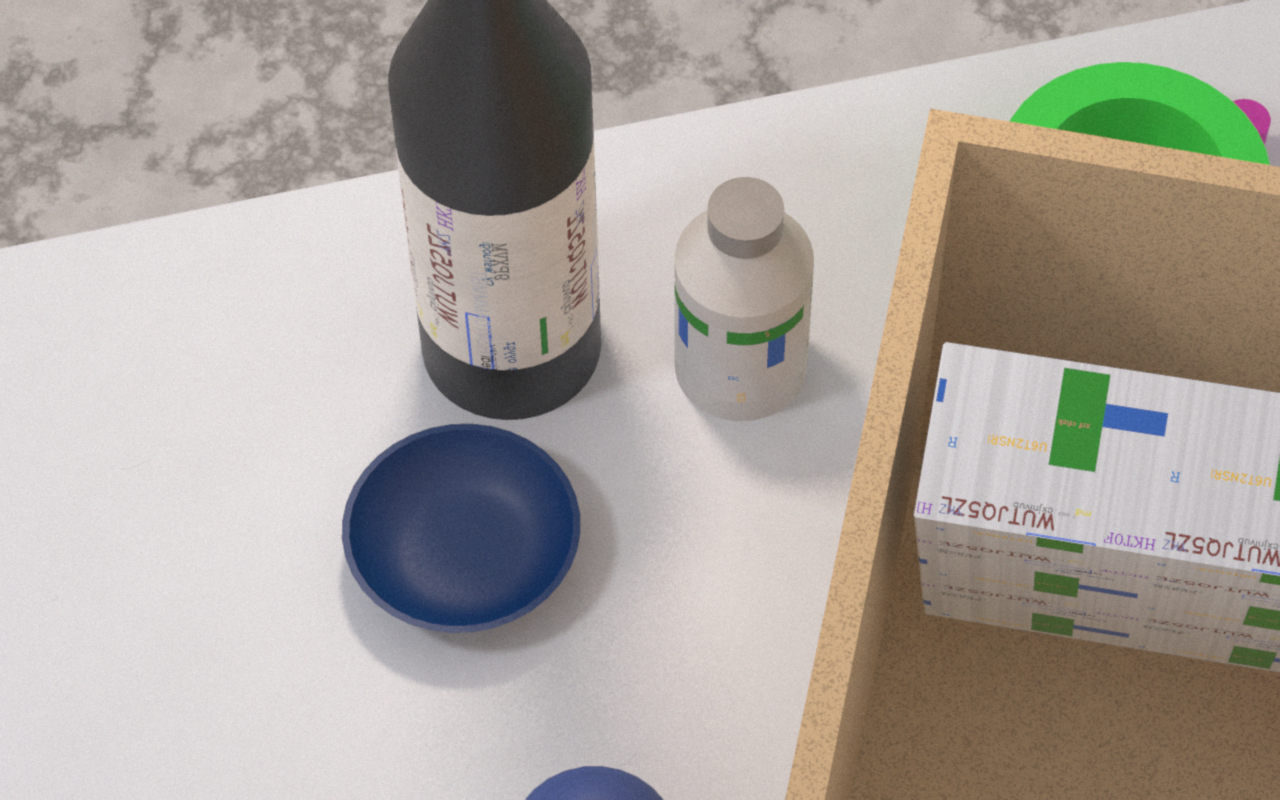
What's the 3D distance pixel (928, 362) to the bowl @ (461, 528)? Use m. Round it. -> 0.2m.
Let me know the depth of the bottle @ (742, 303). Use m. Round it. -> 1.3m.
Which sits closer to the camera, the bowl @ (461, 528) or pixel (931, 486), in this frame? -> Pixel (931, 486).
